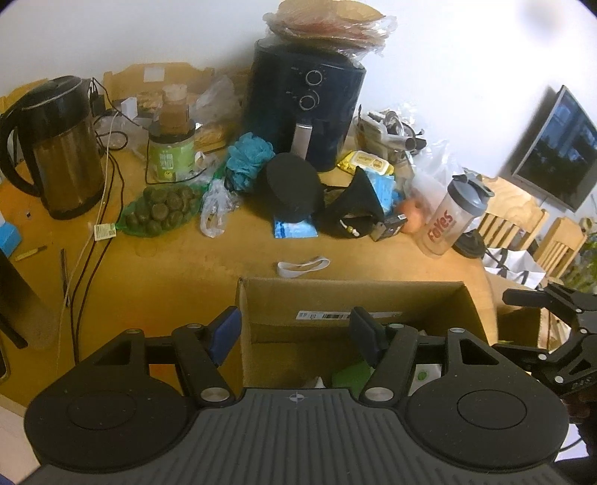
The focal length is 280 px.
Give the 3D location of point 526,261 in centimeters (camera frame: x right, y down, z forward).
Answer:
(77.7, 4.8, 69.7)

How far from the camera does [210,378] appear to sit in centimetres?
6.3

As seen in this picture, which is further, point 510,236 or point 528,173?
point 528,173

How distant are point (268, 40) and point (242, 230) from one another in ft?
1.30

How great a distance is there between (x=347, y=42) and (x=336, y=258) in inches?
15.10

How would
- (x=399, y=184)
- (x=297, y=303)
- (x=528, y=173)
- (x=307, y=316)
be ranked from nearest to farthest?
(x=297, y=303), (x=307, y=316), (x=399, y=184), (x=528, y=173)

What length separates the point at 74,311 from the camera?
0.996 ft

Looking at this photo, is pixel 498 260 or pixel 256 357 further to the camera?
pixel 498 260

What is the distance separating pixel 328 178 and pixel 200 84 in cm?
49.5

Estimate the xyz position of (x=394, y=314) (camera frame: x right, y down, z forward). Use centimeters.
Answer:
(11.2, 7.7, 29.8)

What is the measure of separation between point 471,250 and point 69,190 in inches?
34.05

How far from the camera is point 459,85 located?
746 millimetres

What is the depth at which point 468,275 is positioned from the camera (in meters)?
0.54

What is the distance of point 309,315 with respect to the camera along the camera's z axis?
27.4 centimetres

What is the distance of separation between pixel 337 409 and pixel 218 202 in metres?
0.47

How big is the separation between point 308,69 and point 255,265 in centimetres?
35.9

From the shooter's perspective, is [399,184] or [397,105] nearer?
[399,184]

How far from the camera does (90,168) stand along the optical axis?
39.9 centimetres

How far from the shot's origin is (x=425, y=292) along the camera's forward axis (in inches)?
10.83

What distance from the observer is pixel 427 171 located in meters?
0.62

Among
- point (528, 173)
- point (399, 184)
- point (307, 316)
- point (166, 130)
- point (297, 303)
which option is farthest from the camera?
point (528, 173)

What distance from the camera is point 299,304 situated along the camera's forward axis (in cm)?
25.7

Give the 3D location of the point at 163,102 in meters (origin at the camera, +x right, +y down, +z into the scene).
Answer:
(-0.242, -0.262, 0.413)
